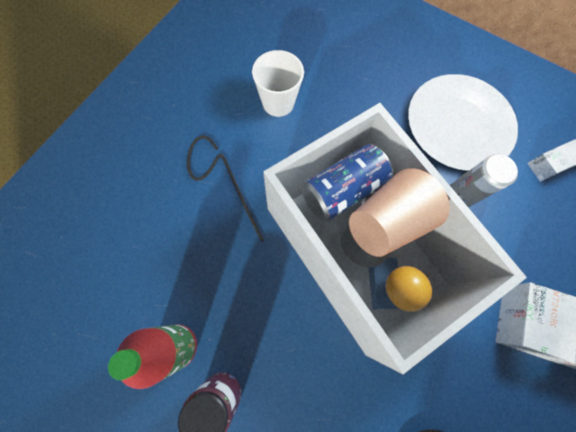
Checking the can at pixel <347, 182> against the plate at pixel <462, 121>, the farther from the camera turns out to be the plate.
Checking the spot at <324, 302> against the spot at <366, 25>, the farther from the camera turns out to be the spot at <366, 25>.
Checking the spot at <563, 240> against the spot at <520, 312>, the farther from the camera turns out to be the spot at <563, 240>.
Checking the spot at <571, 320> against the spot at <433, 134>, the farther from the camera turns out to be the spot at <433, 134>.
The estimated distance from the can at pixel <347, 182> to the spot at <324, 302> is two hundred twenty-seven millimetres.
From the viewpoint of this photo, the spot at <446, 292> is five hundred thirty-three millimetres away.
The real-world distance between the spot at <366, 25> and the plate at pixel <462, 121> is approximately three hundred millimetres.
